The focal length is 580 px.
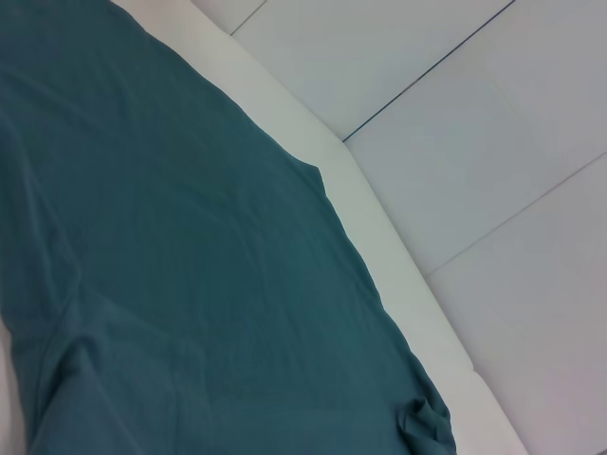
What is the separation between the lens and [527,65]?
3.475ft

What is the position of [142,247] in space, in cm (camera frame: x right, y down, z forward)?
(-9.6, 1.0, 35.8)

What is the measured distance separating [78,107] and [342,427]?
0.29m

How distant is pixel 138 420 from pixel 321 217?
0.49 meters

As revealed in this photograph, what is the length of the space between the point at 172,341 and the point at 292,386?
115mm

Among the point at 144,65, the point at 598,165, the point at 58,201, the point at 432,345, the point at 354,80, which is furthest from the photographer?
the point at 354,80

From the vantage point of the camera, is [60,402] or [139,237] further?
[139,237]

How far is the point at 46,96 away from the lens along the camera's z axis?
1.244ft

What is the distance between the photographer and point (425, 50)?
113.6cm

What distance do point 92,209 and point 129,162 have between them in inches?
3.26

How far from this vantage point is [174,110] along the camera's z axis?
0.55 metres

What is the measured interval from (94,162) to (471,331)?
0.77 metres

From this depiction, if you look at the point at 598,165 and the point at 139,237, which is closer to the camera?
the point at 139,237

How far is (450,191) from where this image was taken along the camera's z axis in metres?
1.08

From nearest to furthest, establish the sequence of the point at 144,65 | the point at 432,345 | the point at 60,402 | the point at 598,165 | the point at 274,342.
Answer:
the point at 60,402 < the point at 274,342 < the point at 144,65 < the point at 432,345 < the point at 598,165

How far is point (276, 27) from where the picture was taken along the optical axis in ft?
3.23

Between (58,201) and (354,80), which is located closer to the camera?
(58,201)

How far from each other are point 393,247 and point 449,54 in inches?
17.41

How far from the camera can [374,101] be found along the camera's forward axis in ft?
3.92

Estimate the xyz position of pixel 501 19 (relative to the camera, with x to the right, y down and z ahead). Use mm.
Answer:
(390, -406, 1116)

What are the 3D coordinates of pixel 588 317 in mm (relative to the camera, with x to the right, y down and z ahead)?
(439, 130, 881)

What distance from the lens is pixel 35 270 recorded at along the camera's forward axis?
25.8 centimetres

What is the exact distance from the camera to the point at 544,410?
875mm
